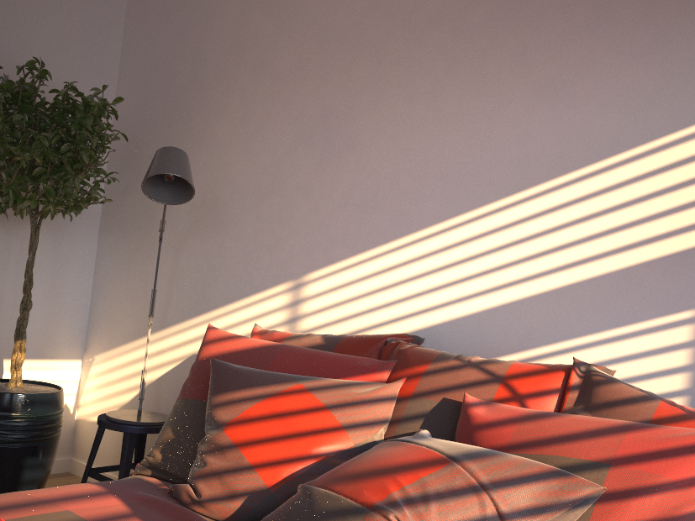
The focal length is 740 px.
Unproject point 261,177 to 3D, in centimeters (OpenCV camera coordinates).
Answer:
(-38, -37, 334)

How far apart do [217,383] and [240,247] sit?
3.96 feet

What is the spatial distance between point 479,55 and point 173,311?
74.2 inches

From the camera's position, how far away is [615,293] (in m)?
2.30

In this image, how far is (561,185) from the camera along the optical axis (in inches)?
96.7

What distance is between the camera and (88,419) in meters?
3.97

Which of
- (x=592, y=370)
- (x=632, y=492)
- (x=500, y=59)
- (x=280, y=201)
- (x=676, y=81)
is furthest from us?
(x=280, y=201)

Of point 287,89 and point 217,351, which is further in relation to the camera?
point 287,89

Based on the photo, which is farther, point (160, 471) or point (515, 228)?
point (515, 228)

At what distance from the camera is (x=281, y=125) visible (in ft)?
10.8

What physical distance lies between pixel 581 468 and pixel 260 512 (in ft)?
2.68

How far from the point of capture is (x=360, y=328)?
290 cm

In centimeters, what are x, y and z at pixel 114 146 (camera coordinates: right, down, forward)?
(-126, -62, 408)

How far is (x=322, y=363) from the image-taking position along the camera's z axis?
7.89 feet

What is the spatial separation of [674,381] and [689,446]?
0.60m

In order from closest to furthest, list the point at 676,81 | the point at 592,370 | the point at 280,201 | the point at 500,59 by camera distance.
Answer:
the point at 592,370, the point at 676,81, the point at 500,59, the point at 280,201

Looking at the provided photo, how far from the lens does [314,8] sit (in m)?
3.25

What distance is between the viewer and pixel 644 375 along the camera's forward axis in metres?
2.22

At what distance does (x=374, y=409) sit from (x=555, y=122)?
3.74 feet

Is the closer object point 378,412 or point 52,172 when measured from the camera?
point 378,412

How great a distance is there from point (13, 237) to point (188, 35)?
4.37 feet

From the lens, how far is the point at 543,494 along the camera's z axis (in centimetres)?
156

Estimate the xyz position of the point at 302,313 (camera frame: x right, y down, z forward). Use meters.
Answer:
(-0.19, 0.22, 3.10)
